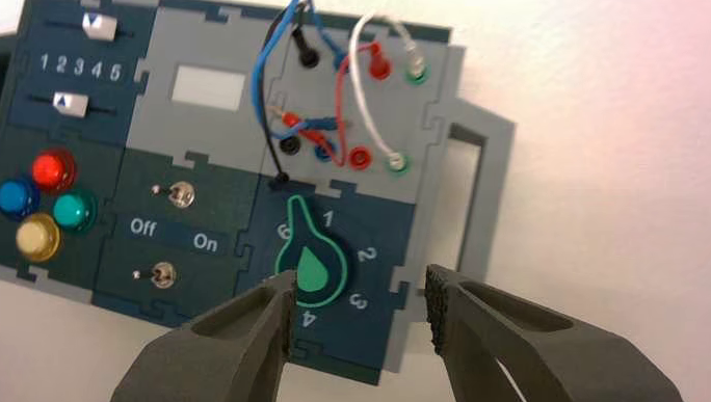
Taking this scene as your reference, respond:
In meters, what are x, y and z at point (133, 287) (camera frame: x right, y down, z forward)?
(-0.147, 0.057, 0.286)

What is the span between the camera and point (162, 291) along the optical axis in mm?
283

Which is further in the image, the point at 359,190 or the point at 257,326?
the point at 359,190

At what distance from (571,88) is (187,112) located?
0.281 metres

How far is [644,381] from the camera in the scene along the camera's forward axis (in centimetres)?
7.4

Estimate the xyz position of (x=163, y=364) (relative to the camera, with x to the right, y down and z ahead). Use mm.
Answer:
(-33, 28, 74)

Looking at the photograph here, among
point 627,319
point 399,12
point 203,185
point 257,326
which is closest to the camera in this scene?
point 257,326

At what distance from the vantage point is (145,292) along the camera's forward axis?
0.284 m

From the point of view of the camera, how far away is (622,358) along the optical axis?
0.078m

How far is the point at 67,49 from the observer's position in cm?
30.6

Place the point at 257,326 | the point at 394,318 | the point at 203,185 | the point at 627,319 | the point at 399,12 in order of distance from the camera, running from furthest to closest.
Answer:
1. the point at 399,12
2. the point at 627,319
3. the point at 203,185
4. the point at 394,318
5. the point at 257,326

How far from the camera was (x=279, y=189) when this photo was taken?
0.275m

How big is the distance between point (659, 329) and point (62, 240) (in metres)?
0.423

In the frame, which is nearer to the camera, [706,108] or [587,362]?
[587,362]

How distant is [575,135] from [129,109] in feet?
1.057

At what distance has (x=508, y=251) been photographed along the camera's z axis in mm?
338

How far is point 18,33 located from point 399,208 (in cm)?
30.6

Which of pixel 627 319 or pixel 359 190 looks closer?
pixel 359 190

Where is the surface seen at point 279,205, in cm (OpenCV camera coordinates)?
(-4.8, 0.3, 27.6)

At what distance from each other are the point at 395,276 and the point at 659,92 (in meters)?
0.245

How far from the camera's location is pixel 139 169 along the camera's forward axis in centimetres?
29.1

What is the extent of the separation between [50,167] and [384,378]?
0.285 meters

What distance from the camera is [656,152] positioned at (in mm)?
329
